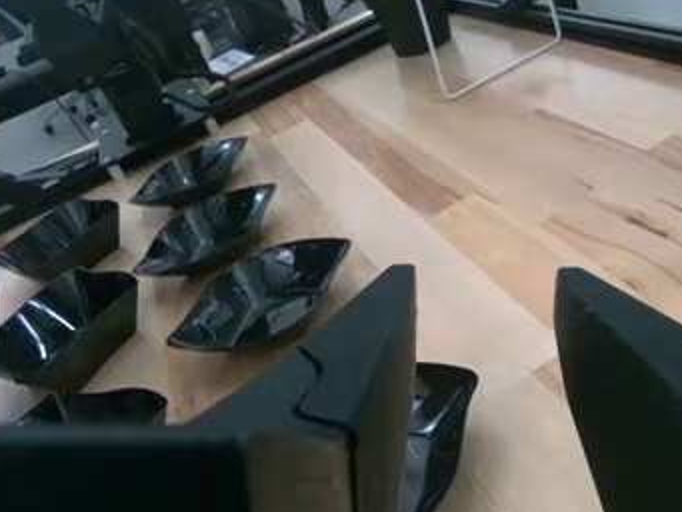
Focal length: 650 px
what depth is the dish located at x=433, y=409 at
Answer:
About 25.6 centimetres
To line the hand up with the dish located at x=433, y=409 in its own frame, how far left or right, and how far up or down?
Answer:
Left 0.7 centimetres / down 11.9 centimetres
